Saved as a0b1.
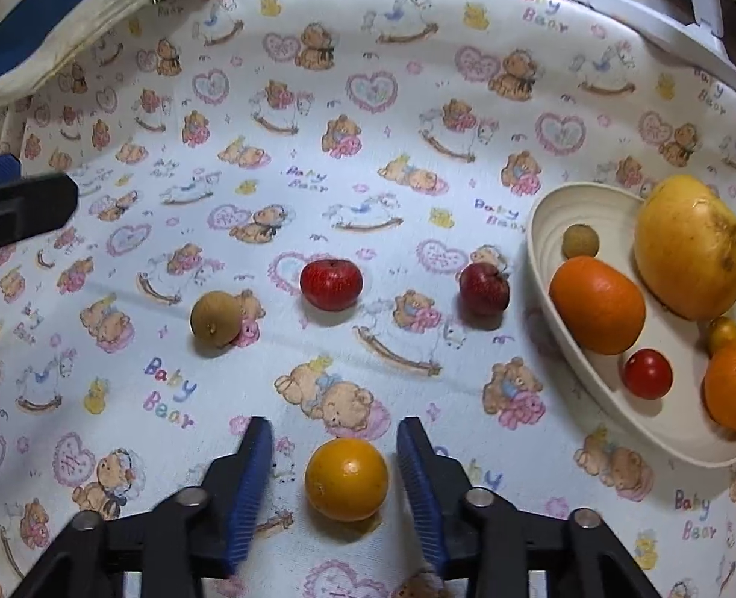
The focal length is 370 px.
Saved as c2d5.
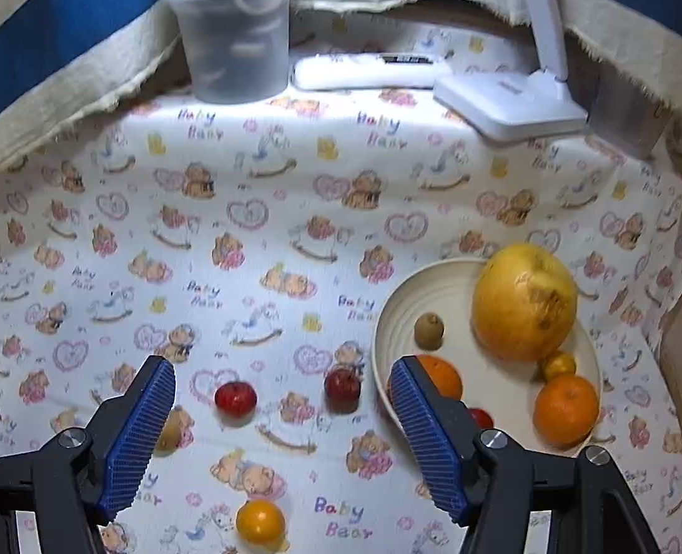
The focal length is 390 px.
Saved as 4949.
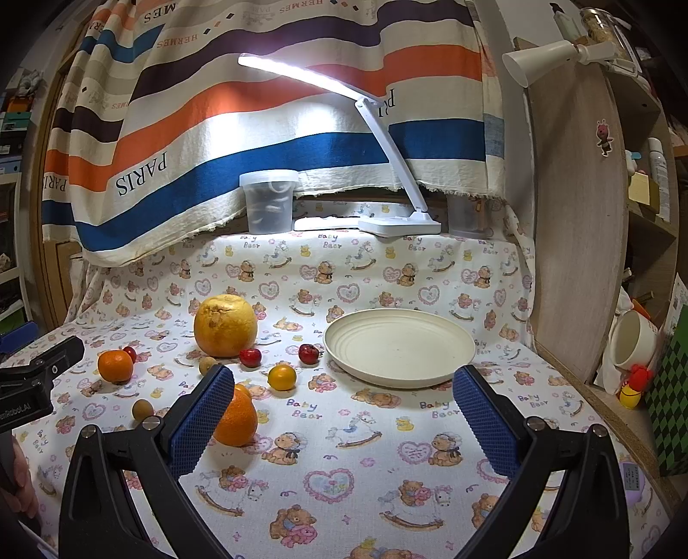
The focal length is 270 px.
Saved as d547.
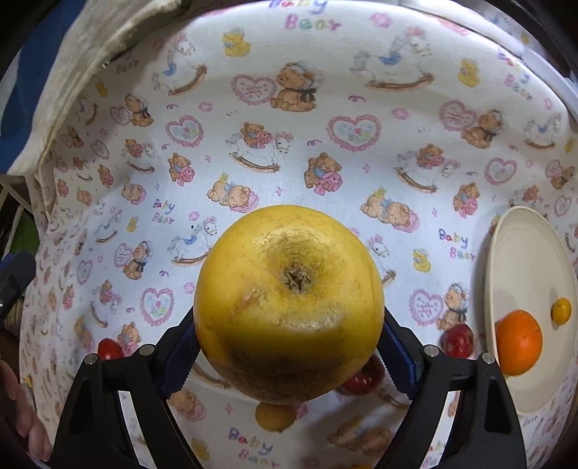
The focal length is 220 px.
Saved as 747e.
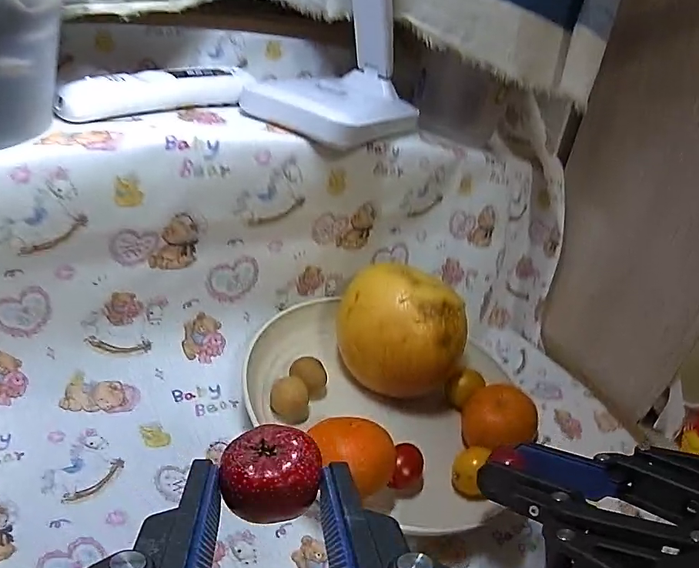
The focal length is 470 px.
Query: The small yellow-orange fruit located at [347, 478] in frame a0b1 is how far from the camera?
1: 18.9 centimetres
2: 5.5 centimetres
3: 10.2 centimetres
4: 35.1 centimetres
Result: 3: 10.2 centimetres
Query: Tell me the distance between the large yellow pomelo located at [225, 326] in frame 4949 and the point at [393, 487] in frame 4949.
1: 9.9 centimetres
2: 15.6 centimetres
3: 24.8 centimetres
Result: 3: 24.8 centimetres
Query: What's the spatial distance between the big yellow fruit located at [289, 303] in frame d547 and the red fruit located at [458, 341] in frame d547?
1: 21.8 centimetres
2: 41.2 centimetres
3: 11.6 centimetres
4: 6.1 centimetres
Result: 3: 11.6 centimetres
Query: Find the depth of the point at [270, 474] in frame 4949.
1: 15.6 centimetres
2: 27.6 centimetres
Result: 1: 15.6 centimetres
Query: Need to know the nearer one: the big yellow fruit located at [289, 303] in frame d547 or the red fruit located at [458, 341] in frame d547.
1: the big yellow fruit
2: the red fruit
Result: 1: the big yellow fruit
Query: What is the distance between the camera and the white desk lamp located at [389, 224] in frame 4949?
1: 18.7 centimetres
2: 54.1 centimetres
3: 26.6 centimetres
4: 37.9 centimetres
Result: 4: 37.9 centimetres
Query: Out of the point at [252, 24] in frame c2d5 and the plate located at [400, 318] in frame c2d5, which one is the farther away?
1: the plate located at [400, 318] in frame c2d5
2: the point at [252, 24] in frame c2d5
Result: 1: the plate located at [400, 318] in frame c2d5
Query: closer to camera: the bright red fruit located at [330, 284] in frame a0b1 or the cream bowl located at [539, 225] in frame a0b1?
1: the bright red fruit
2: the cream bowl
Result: 1: the bright red fruit
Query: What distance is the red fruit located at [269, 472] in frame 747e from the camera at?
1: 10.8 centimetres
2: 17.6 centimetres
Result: 1: 10.8 centimetres
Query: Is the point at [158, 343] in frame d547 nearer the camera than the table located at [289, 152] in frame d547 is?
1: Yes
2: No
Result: 1: Yes
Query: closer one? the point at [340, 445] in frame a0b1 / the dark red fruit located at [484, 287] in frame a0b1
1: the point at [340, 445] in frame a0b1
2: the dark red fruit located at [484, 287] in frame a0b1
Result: 1: the point at [340, 445] in frame a0b1
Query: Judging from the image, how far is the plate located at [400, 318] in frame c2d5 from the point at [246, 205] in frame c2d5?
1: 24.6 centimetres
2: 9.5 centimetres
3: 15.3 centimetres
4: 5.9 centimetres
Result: 3: 15.3 centimetres
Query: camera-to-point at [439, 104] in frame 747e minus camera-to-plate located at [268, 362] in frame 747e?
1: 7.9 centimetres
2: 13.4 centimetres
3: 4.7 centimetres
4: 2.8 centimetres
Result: 1: 7.9 centimetres
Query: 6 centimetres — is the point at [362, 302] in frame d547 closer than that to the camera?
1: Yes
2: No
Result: 2: No
